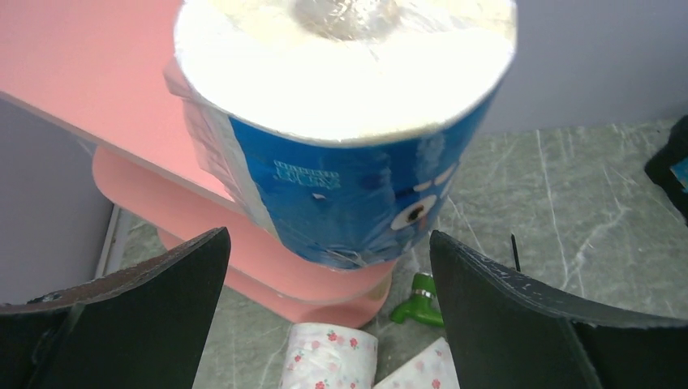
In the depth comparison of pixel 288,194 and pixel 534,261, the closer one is pixel 288,194.
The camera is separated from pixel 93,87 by 9.5 in.
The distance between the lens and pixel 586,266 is 21.7 in.
